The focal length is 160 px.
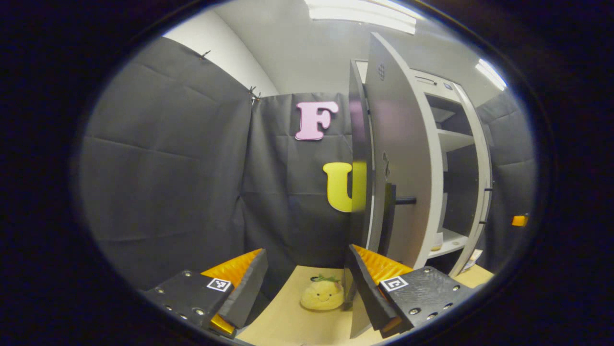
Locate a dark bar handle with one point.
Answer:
[391,218]

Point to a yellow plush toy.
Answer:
(323, 294)

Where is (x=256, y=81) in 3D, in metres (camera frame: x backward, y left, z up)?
(-1.781, 0.743, 1.553)

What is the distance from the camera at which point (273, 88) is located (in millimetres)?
2360

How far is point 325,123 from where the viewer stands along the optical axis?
101.0 centimetres

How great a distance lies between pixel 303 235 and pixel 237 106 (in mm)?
1126

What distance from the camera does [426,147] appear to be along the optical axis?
12.7cm

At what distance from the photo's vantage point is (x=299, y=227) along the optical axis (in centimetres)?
94.0

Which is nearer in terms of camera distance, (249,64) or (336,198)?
(336,198)

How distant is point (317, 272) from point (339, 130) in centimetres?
110.9

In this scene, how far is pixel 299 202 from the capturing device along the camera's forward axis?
3.143 feet

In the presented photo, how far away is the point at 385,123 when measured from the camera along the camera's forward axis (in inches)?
10.47

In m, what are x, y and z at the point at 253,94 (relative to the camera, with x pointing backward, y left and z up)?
(-1.123, 0.474, 0.793)

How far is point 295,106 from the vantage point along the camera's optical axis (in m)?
1.064

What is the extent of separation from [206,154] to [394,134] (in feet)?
2.769

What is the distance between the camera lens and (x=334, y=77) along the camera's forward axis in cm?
215.2

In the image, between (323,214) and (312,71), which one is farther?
(312,71)

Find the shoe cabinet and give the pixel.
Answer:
(458, 192)

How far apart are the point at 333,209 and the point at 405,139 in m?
0.814

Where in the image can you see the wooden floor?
(288, 322)

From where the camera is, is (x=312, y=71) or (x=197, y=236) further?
(x=312, y=71)
